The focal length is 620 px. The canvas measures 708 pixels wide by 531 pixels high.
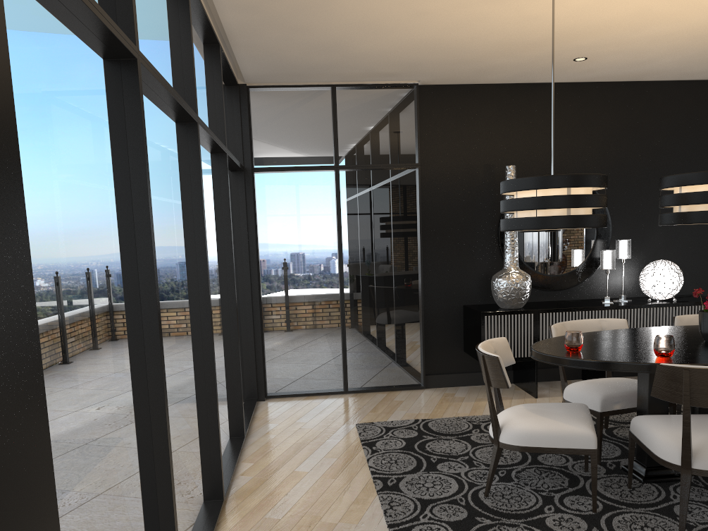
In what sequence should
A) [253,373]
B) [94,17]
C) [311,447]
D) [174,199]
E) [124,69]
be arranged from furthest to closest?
[253,373], [311,447], [174,199], [124,69], [94,17]

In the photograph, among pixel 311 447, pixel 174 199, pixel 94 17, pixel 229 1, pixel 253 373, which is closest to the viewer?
pixel 94 17

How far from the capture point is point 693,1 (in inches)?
152

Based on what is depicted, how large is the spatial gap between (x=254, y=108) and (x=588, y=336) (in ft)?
11.1

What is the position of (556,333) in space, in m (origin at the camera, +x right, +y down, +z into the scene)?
(1.31, 0.44, 4.01)

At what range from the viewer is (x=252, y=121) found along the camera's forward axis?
552cm

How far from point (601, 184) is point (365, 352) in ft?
10.00

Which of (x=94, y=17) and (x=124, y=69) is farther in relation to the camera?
(x=124, y=69)

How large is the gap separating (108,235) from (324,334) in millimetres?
3895

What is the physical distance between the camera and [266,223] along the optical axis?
18.3ft

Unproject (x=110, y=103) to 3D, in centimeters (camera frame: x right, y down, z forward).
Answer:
(-74, -49, 196)

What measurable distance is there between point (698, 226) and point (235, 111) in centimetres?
438

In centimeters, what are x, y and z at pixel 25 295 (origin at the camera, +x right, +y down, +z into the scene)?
(-54, 5, 103)

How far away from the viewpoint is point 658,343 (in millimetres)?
3027

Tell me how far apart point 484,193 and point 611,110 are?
1381 mm

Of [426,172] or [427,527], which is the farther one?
[426,172]

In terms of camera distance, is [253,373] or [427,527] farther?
[253,373]

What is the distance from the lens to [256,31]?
13.5 feet

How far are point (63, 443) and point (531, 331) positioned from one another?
438cm

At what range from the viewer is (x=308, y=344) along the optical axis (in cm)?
564

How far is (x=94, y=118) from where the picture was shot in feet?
5.92

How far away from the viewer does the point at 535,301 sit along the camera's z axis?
5816mm

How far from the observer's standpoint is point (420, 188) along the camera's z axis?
5.63 metres
